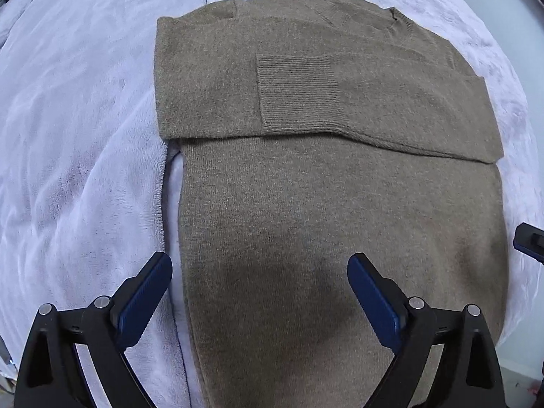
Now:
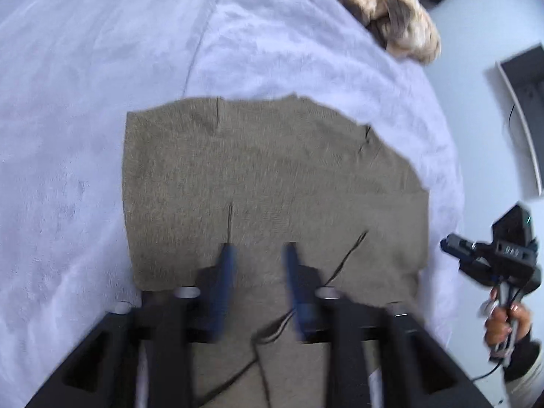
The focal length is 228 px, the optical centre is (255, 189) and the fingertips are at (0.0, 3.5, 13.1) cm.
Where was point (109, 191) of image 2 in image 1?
[146, 78]
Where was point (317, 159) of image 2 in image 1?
[342, 27]
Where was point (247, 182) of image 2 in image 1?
[270, 40]
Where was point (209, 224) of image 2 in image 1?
[236, 74]
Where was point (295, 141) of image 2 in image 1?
[314, 14]
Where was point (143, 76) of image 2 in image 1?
[169, 4]
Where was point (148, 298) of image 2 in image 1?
[173, 146]
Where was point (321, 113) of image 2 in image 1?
out of view
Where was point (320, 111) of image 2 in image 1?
out of view
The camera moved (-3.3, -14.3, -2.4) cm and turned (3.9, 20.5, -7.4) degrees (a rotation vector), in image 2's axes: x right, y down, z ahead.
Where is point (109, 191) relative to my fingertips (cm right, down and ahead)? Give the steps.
In image 1: (146, 78)
Lens distortion: too large to triangulate
Depth ≈ 18.6 cm
Right of the camera ≈ -14.0 cm
Down from the camera ≈ 0.2 cm
From the fingertips = (right, down, depth) − fingertips = (-14.0, 0.2, 18.6) − (0.0, 3.5, 13.1) = (-14.0, -3.3, 5.5) cm
Between the fingers? no
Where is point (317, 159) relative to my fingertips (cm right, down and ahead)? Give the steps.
In image 1: (342, 27)
Lens distortion: too large to triangulate
Depth ≈ 29.5 cm
Right of the camera ≈ 8.2 cm
Down from the camera ≈ -4.0 cm
From the fingertips = (right, down, depth) − fingertips = (8.2, -4.0, 29.5) − (0.0, 3.5, 13.1) = (8.2, -7.5, 16.4) cm
Between the fingers? no
